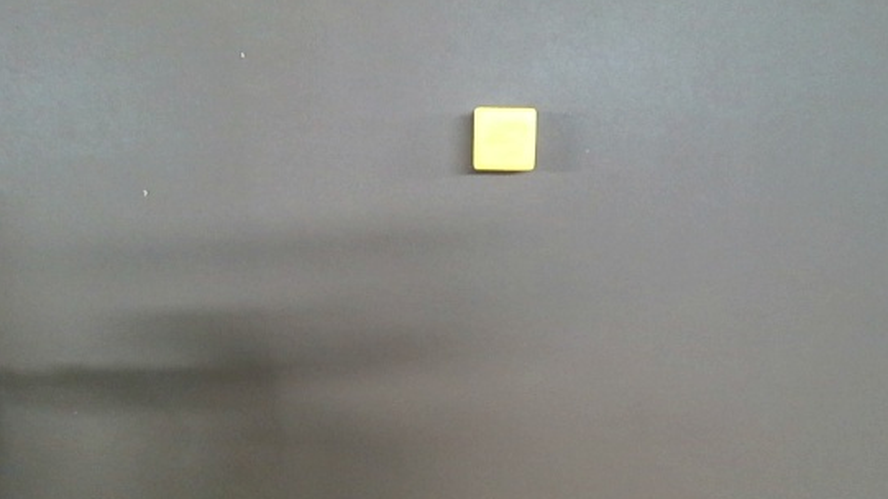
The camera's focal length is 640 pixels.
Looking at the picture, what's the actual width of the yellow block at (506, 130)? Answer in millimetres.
49 mm.
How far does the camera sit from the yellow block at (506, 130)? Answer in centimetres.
52.2 cm.
